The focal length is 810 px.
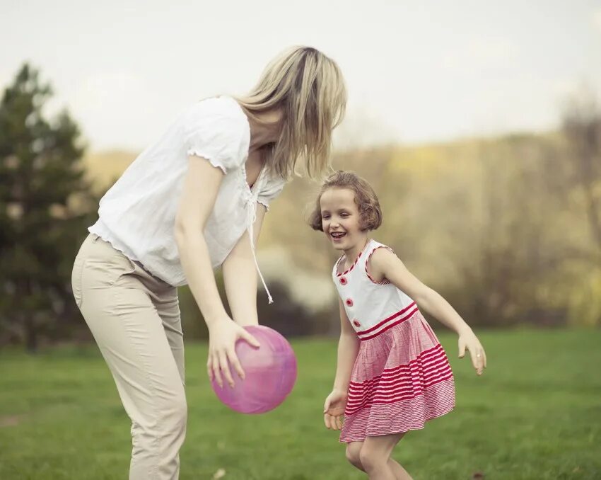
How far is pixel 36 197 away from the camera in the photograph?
54.0 feet

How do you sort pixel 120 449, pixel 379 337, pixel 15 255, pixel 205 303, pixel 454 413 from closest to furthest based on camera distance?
pixel 205 303 < pixel 379 337 < pixel 120 449 < pixel 454 413 < pixel 15 255

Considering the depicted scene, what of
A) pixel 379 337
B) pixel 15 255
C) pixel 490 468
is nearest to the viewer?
pixel 379 337

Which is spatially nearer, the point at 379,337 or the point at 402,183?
the point at 379,337

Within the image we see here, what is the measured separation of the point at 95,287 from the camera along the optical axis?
9.34ft

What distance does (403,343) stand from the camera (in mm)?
3584

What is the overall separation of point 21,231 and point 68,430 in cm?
964

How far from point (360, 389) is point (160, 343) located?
116cm

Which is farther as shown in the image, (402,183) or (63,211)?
(402,183)

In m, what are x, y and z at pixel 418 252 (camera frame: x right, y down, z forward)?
(3.24, 0.34, 22.27)

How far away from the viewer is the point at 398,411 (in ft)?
11.3

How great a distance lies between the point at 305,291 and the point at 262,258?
5.21 ft

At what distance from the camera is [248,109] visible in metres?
2.88

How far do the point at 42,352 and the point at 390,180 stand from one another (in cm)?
1047

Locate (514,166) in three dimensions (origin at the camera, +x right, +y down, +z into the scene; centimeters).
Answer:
(606, -207, 2294)

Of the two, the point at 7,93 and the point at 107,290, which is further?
the point at 7,93

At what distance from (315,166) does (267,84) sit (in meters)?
0.38

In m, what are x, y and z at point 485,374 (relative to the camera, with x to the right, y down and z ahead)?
(2.65, 1.92, 11.62)

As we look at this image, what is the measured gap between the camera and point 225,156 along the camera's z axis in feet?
8.67

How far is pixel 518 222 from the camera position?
893 inches

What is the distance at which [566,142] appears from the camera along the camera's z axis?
77.7ft

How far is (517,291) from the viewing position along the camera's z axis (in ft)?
72.8

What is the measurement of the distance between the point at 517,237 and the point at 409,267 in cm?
354
